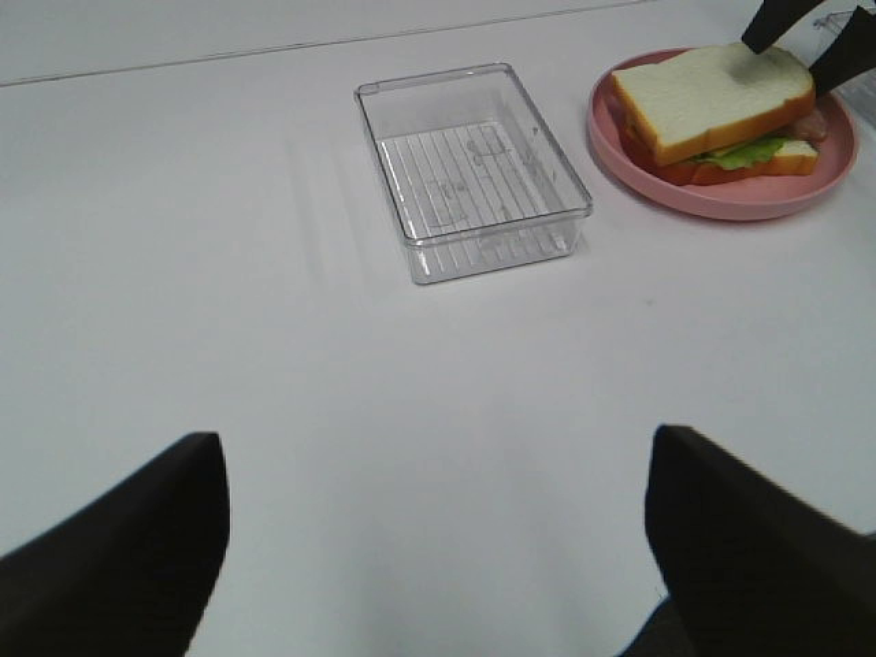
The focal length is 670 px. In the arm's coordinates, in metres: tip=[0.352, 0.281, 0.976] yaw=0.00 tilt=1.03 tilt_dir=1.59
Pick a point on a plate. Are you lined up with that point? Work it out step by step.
Plate: pixel (712, 207)
Spot straight below the gripper: below the image
Offset right in the image: about 0.204 m
Offset up in the image: about 0.312 m
Image right, in the arm's axes = (cos(yaw), sin(yaw)) = (cos(0.00), sin(0.00)) = (1.000, 0.000)
Image up, in the arm's axes = (-sin(yaw), cos(yaw)) = (0.000, 1.000)
Move = offset right * image right + offset up * image up = 0.204 * (1.000, 0.000) + 0.312 * (0.000, 1.000) = (0.204, 0.312) m
Goal = tip + move = (0.352, 0.281) + (0.204, 0.312) = (0.556, 0.593) m
Distance to move = sqrt(0.204^2 + 0.312^2) = 0.373 m
Lined up (within 0.02 m)? 0.373 >= 0.02, so no
